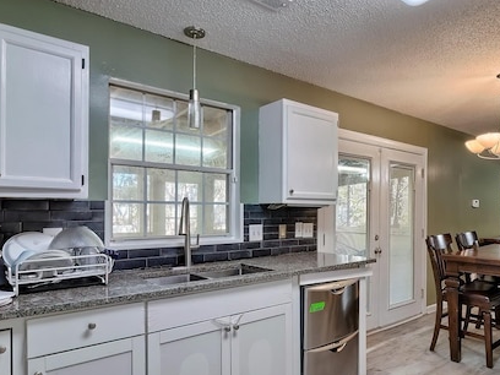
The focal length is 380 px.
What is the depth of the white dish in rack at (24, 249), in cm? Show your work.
Opposite edges: (3, 259), (53, 235)
True span ~ 26.4 cm
Apparent span = sqrt((53 - 3)**2 + (259 - 235)**2) = 55 px
Distance = focal length * true span / apparent span = 380 * 26.4 / 55 = 182.4 cm
